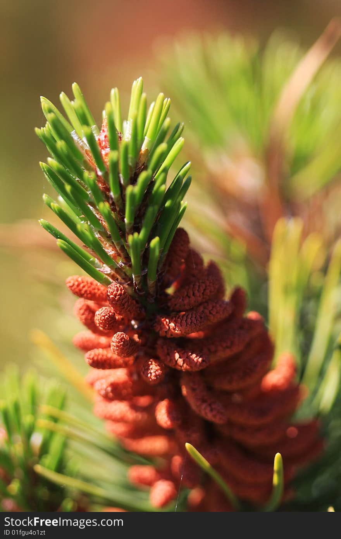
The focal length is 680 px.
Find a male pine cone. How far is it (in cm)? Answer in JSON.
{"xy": [166, 315], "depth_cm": 11.2}
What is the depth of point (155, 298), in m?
0.112
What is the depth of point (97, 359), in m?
0.108
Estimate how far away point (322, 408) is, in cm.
13.4
